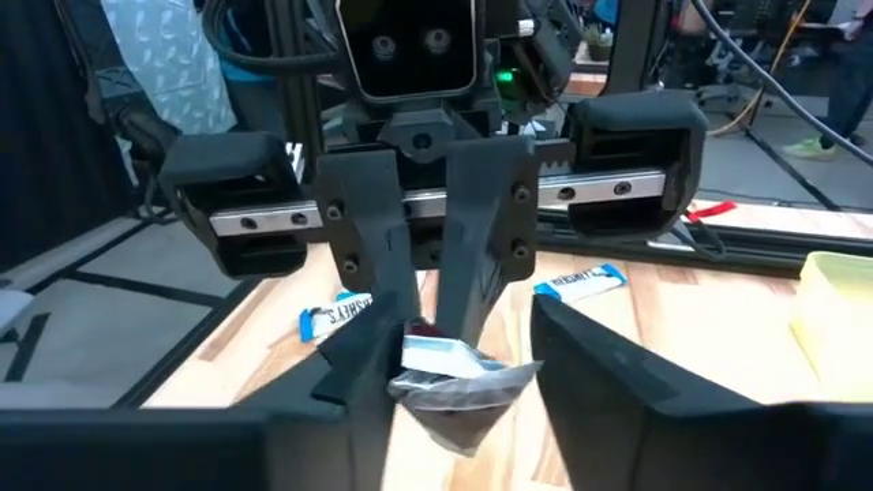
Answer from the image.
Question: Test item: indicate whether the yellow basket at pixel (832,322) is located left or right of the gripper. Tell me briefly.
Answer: Confirmed: right.

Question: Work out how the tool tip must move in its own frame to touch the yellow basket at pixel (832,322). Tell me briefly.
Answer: Shift 29.0 cm right, 11.7 cm down and 19.4 cm forward.

